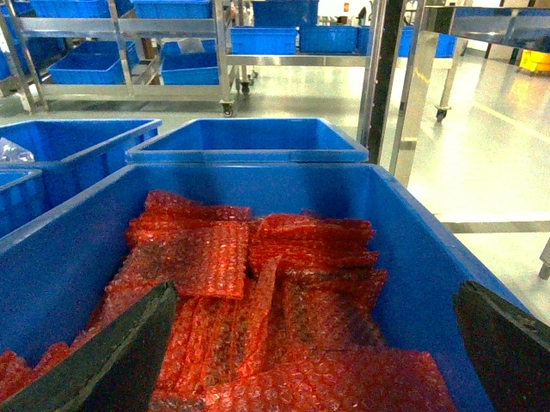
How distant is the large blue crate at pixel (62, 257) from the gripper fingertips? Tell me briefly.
Roughly 28.6 cm.
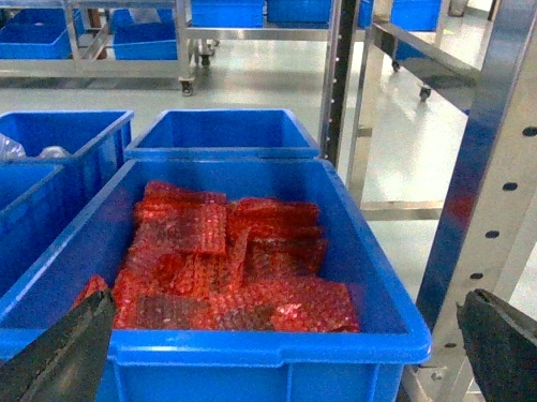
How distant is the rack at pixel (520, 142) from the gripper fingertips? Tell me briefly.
Roughly 33.3 cm.
